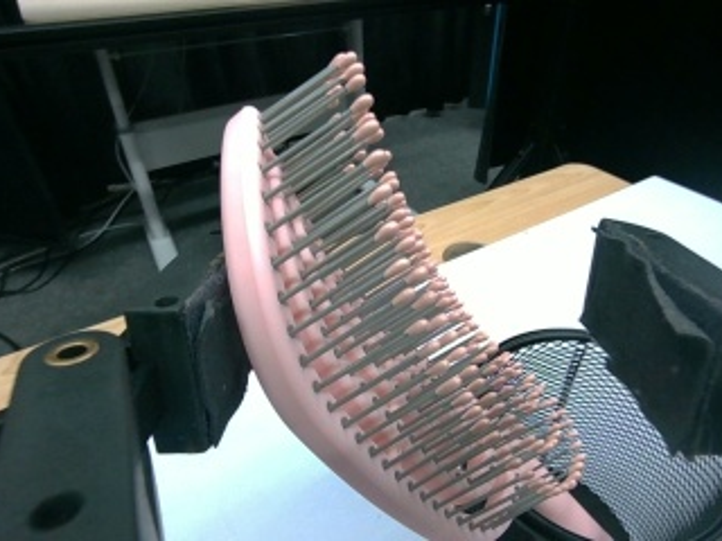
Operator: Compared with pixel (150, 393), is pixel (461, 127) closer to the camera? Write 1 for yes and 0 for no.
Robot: 0
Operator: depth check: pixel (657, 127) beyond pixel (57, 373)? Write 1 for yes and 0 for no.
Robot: 1
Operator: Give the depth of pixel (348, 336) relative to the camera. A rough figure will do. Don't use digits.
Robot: Seven centimetres
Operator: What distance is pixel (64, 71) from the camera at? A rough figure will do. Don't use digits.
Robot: One hundred thirty-nine centimetres
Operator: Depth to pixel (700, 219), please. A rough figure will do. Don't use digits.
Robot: Forty-three centimetres
